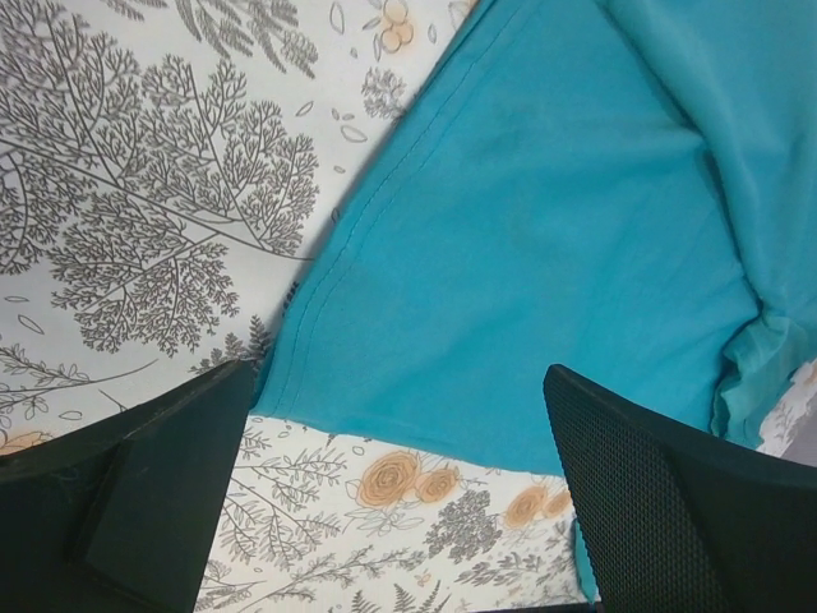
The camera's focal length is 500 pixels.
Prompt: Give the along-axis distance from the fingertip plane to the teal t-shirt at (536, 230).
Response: 10.7 cm from the fingertips.

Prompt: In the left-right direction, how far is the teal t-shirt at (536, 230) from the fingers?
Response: Close to 6.9 cm to the right.

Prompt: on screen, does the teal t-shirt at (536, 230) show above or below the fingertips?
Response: The teal t-shirt at (536, 230) appears above the fingertips in the camera image.

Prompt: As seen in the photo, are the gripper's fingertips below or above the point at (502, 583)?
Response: The gripper's fingertips appear above the point at (502, 583) in the photo.

